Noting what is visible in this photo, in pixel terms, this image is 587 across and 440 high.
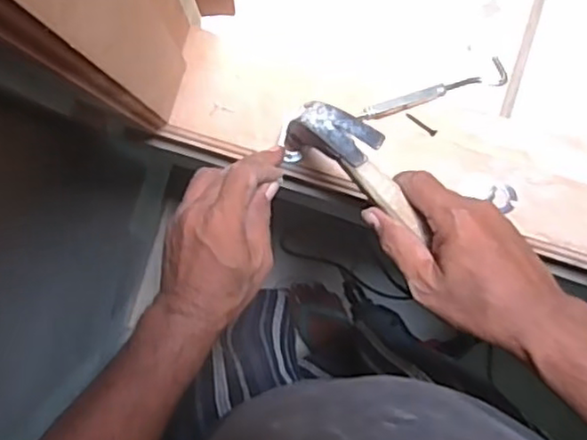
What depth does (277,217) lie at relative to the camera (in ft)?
4.314

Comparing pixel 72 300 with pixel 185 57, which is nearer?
pixel 185 57

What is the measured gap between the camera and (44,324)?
0.743m

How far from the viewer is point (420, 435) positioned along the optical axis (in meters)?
0.357

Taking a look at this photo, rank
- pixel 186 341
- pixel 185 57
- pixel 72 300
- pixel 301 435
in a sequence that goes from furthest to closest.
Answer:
pixel 72 300
pixel 185 57
pixel 186 341
pixel 301 435

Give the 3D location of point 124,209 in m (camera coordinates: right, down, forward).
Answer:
(-0.273, -0.019, 0.992)

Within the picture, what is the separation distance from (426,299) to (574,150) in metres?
0.224

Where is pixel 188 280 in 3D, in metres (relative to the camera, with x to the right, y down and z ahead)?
(-0.083, 0.044, 0.489)

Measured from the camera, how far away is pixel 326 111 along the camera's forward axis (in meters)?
0.442

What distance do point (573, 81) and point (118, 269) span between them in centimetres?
101.1

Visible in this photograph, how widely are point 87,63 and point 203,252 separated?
0.681 feet

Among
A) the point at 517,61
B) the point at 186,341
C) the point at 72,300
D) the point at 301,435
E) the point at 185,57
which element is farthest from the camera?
the point at 517,61

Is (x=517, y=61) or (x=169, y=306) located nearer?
(x=169, y=306)

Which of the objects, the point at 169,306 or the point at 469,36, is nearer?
the point at 169,306

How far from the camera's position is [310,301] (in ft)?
4.440

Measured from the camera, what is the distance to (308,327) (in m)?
1.351

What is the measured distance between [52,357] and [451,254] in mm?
555

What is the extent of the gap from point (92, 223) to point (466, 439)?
63.8 centimetres

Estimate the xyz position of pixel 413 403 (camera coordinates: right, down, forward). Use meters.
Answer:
(0.066, 0.103, 0.395)

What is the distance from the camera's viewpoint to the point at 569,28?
1.375m

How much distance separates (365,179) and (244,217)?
0.331ft

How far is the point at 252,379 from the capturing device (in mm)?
763

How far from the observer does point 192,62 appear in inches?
21.80
